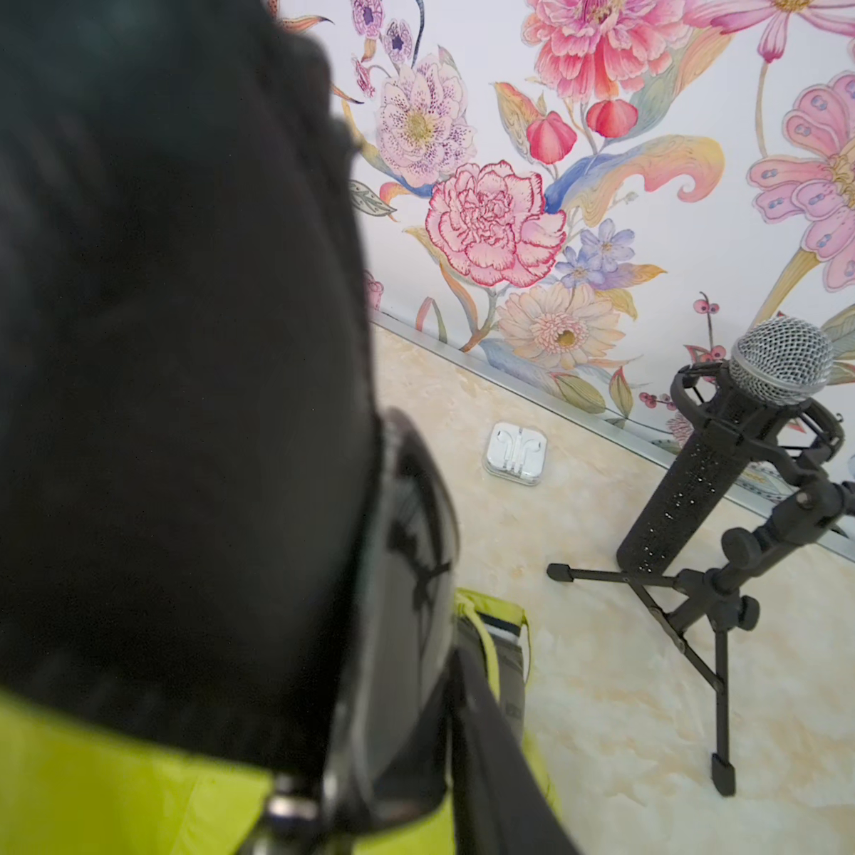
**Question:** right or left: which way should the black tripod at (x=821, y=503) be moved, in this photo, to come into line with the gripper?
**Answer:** Left.

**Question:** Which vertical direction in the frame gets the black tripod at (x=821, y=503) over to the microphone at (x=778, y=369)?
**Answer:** Up.

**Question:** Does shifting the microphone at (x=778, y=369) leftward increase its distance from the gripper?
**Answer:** No.

